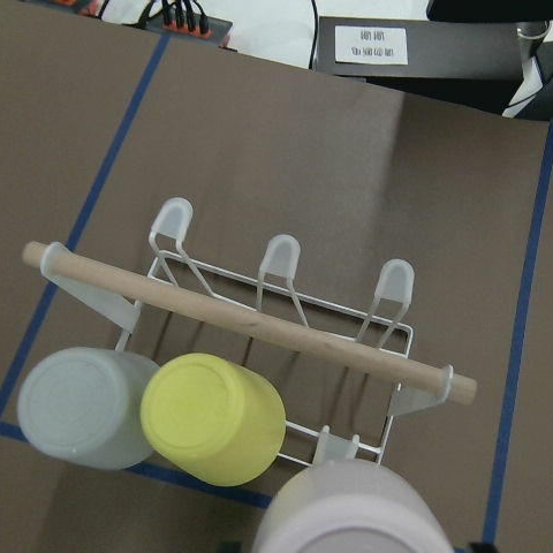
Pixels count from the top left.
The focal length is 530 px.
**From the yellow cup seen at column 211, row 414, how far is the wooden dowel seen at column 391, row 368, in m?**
0.096

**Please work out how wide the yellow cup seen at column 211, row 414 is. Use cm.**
6.1

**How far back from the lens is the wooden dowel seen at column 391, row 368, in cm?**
27.2

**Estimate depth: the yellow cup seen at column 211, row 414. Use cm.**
27.6

